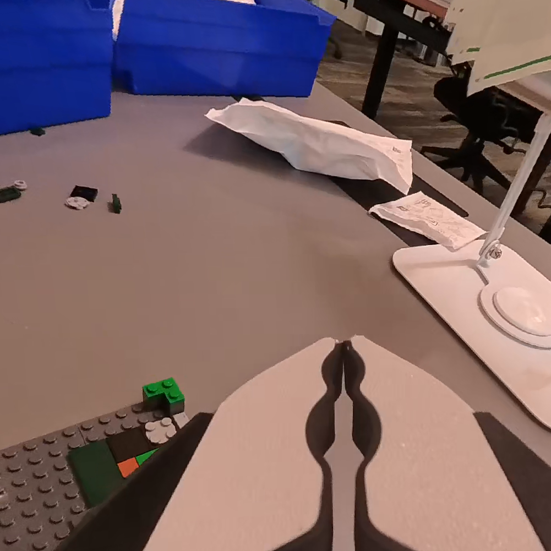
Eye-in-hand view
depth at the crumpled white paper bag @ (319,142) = 48.9 cm
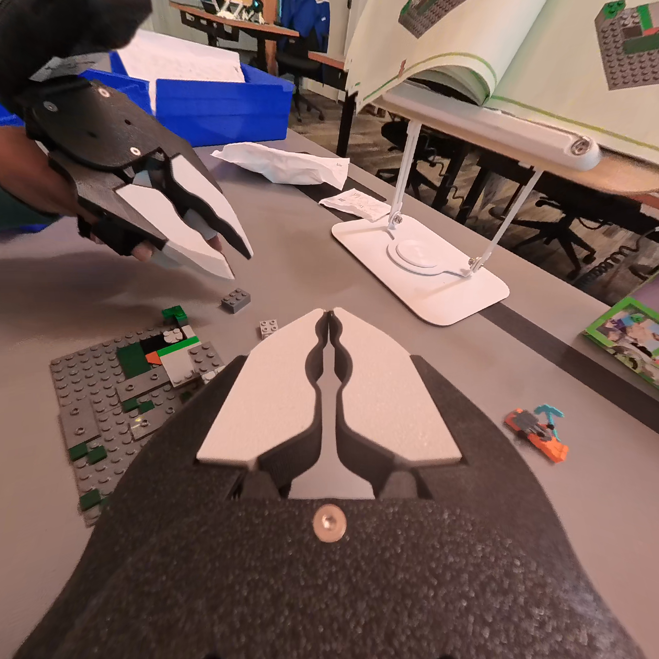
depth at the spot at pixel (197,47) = 60.3 cm
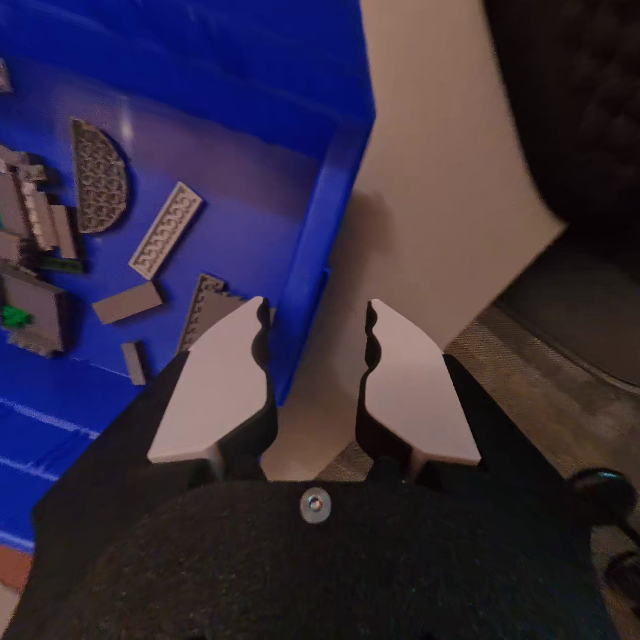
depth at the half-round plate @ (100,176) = 16.0 cm
